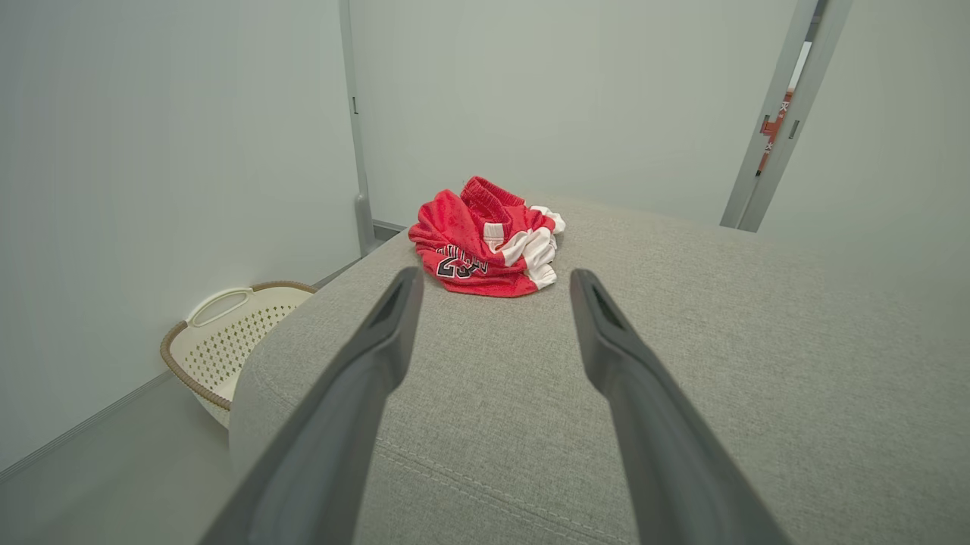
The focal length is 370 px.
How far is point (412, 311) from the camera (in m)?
0.093
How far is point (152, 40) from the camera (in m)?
0.487
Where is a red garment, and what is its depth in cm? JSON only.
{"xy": [483, 239], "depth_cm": 37.1}
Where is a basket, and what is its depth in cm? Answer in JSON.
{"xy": [207, 347], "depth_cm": 67.0}
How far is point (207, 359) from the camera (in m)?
0.673
